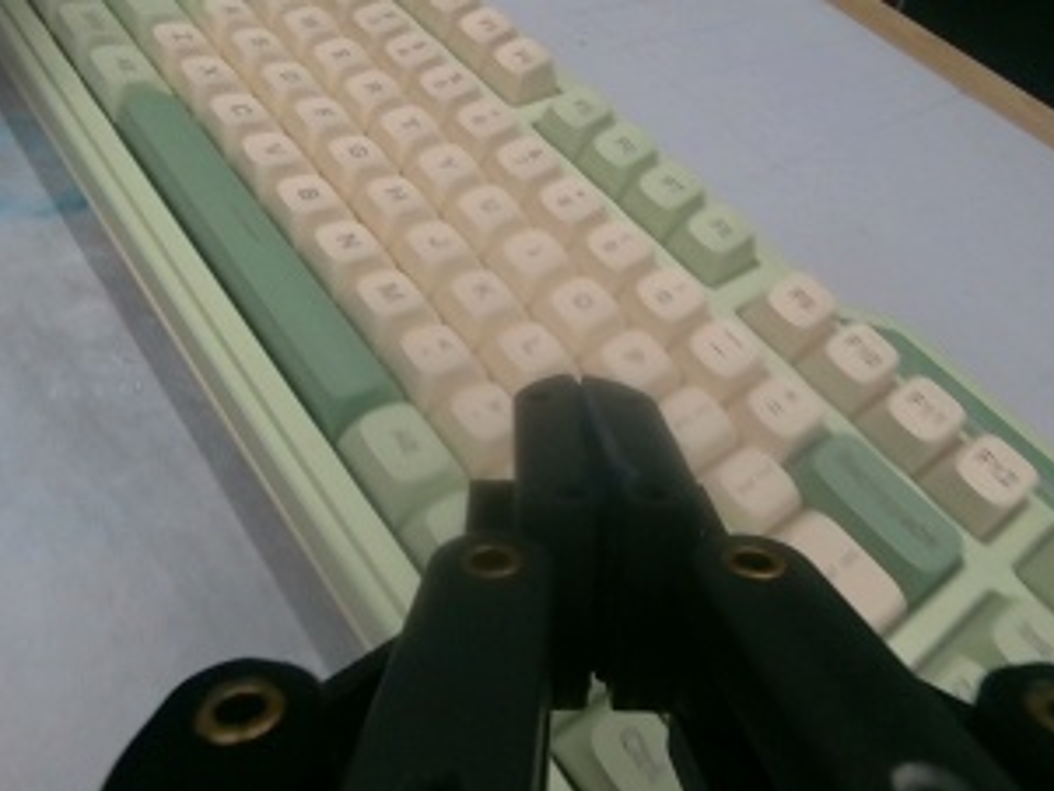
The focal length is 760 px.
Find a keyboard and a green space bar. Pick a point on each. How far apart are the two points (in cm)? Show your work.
Keyboard: at (411, 236), depth ≈ 18.2 cm
Green space bar: at (341, 379), depth ≈ 15.5 cm
Difference in the image plane ≈ 3.7 cm
Depth difference = 18.2 − 15.5 = 2.7 cm
Straight-line distance = √(difference in the image plane² + depth difference²) = √(3.7² + 2.7²) = 4.6 cm
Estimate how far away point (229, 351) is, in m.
0.16
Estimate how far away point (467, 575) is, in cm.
7.0
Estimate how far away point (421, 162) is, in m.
0.20
